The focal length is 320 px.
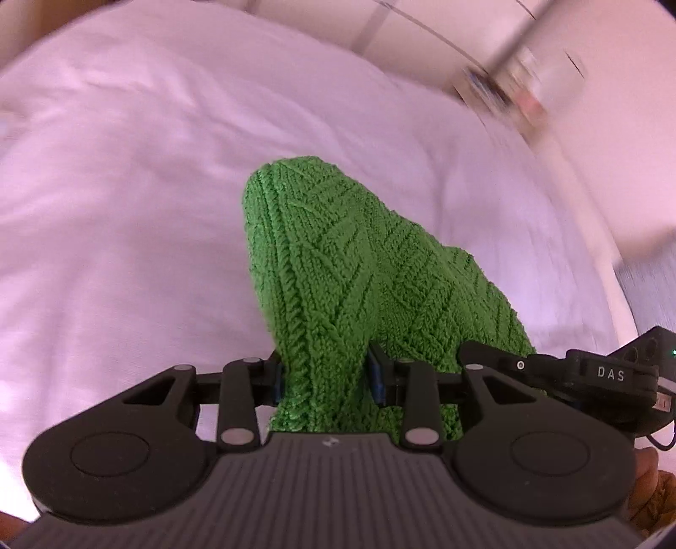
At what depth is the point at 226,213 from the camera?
1.438ft

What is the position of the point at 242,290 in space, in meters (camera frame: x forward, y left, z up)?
(0.387, 0.113, -0.024)

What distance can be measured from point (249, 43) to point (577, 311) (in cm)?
126.1

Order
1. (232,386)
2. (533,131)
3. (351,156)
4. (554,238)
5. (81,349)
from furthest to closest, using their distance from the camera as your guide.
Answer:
(533,131) > (554,238) > (351,156) > (81,349) > (232,386)

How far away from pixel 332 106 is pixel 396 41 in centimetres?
149.0

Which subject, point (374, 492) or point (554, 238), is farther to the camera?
point (554, 238)

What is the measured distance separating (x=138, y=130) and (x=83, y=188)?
0.15 meters

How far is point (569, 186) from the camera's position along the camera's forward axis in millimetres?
1114

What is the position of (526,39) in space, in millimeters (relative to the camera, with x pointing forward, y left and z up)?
(1407, -1334, 1597)

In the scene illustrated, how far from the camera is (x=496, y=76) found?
1.66m

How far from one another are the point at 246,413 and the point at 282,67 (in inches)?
34.36

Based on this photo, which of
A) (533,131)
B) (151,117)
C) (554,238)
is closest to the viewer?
(151,117)

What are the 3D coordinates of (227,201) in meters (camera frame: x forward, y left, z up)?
(0.450, 0.158, 0.106)

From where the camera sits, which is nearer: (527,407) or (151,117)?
(527,407)

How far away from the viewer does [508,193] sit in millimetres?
760

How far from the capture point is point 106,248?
0.31 m

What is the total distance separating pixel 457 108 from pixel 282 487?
1.28 m

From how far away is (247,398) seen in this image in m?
0.08

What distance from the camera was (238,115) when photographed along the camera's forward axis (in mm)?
542

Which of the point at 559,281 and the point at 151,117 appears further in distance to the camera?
the point at 559,281

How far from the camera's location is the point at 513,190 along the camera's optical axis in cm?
78.1

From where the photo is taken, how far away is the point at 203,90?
0.51m

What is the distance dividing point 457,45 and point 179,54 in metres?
1.93
